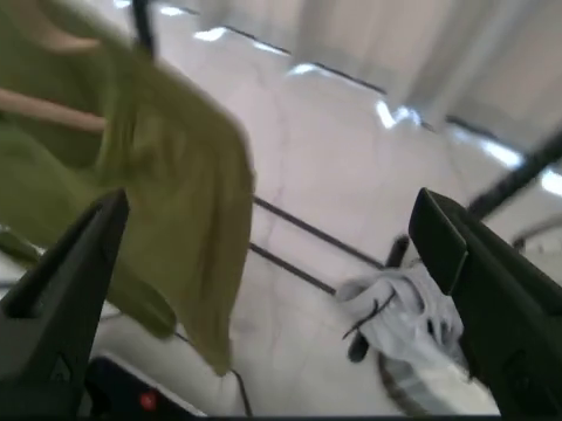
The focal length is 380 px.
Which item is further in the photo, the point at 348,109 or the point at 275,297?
the point at 348,109

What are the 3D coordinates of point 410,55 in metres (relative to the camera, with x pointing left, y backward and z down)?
(-0.410, -1.255, -0.498)

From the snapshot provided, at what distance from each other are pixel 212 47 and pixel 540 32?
1.070 metres

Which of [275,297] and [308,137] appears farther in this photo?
[308,137]

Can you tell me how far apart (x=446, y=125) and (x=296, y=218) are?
2.246 feet

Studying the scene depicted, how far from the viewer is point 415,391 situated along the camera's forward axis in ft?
2.503

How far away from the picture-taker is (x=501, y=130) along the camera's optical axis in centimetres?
139.6

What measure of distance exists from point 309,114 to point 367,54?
0.968ft

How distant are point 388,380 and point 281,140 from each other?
2.618ft

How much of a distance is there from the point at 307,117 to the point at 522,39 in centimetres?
65.6

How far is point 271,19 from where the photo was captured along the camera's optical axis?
1.430 metres

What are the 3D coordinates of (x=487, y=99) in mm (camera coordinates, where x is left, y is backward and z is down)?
(-685, -1332, -370)

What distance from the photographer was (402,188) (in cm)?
129.0

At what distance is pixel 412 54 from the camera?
49.06 inches

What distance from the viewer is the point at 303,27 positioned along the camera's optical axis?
1.349 meters

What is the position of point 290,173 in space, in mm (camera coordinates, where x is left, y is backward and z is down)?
(-28, -1257, -122)

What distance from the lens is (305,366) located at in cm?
97.8

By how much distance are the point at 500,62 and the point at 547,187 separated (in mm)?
473

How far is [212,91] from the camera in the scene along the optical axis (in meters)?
1.384

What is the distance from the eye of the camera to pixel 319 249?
1140mm
